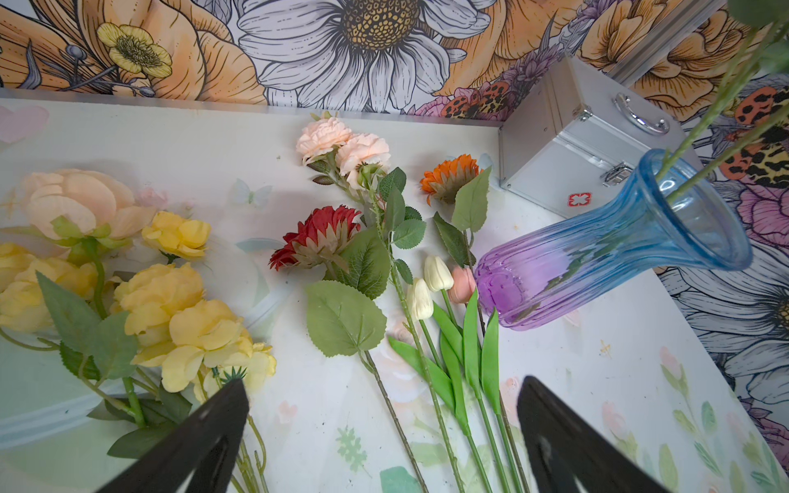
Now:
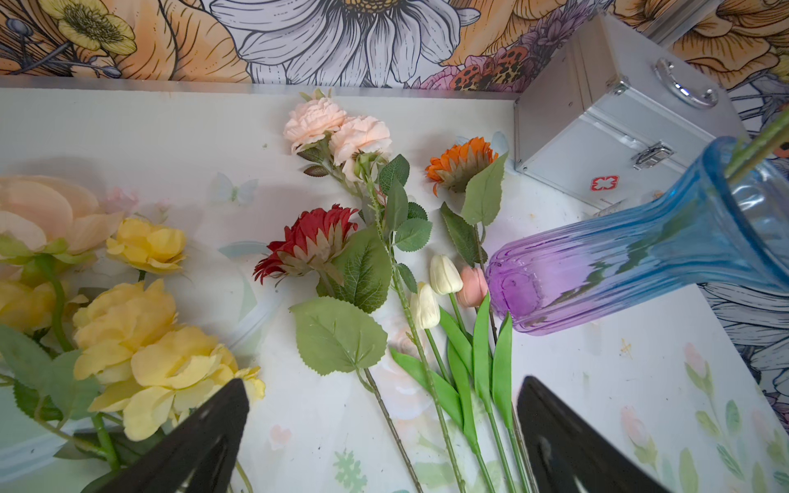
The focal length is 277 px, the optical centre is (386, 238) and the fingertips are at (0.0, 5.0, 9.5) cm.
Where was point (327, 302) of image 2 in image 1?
[334, 286]
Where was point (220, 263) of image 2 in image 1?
[237, 255]
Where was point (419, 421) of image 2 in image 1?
[414, 404]
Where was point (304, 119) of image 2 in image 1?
[316, 134]
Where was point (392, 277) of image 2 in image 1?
[390, 271]
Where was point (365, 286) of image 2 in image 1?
[367, 278]
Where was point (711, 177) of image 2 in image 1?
[644, 178]
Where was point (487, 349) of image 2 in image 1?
[476, 341]
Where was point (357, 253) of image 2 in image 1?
[359, 250]
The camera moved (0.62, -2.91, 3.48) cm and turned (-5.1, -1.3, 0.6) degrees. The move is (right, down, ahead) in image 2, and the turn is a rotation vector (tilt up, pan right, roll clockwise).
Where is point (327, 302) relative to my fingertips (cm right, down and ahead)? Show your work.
Same point in image 1: (334, 286)
Lens distortion: small
Without the rotation = (334, 286) rotated by (5.1, 1.3, -0.6) degrees = (341, 261)
Parallax in y = 261 - 302 = -41 px
Pixels from centre = 261 - 238 = 23 px
Depth = (focal length * move down - pixels from centre * move ahead) / parallax = (277 * (-2.91) - 23 * 3.48) / (-41) = (-806.07 - 80.04) / (-41) = -886.11 / (-41) = 21.6 cm
Right of the camera: about -4.6 cm
Down from the camera: about 4.7 cm
From the fingertips = (right, down, depth) - fingertips = (-4.6, 4.7, 21.6) - (0.0, 5.0, 9.5) = (-4.6, -0.3, 12.1) cm
Is that point where the fingertips would close? no
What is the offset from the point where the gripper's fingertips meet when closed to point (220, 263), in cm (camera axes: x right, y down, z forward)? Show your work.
Same point in image 1: (237, 255)
Lens distortion: small
Without the rotation = (237, 255) rotated by (5.1, 1.3, -0.6) degrees = (245, 232)
Parallax in y = 232 - 263 = -31 px
Pixels from centre = 232 - 238 = -6 px
Depth = (focal length * move down - pixels from centre * move ahead) / parallax = (277 * (-2.91) - (-6) * 3.48) / (-31) = (-806.07 - (-20.88)) / (-31) = -785.19 / (-31) = 25.3 cm
Right of the camera: about -15.1 cm
Down from the camera: about 2.1 cm
From the fingertips = (right, down, depth) - fingertips = (-15.1, 2.1, 25.3) - (0.0, 5.0, 9.5) = (-15.1, -2.9, 15.8) cm
Is that point where the fingertips would close? no
